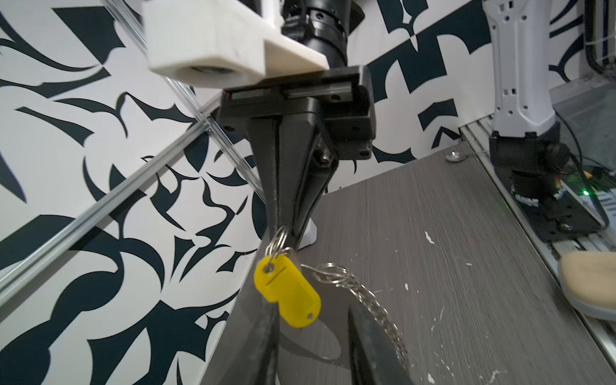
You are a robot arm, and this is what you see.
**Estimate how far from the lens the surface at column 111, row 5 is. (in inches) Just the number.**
26.1

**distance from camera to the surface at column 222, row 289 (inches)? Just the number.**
28.9

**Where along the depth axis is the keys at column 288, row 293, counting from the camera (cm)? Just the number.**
13.2

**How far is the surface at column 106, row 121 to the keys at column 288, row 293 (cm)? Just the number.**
71.1

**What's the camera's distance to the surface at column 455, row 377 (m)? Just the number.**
0.327

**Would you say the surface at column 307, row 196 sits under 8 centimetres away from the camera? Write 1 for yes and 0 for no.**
0

